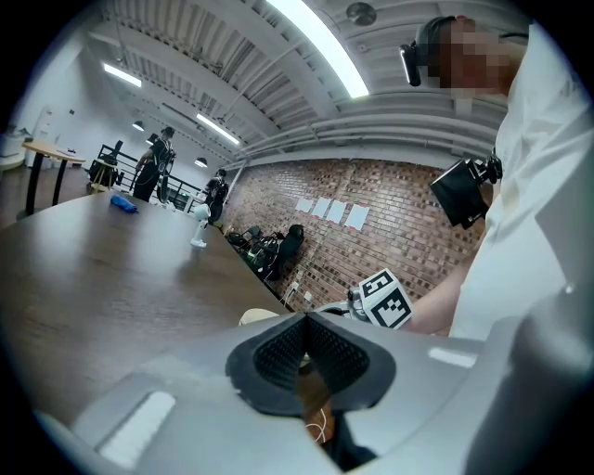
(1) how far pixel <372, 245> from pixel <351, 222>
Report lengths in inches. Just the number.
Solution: 14.8
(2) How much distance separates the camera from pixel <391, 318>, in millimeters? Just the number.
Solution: 159
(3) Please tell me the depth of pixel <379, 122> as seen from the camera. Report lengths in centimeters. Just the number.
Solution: 139.4
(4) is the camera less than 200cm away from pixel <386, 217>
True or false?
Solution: True
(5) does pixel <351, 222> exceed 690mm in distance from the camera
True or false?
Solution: True
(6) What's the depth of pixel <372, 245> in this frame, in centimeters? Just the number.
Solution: 136.2
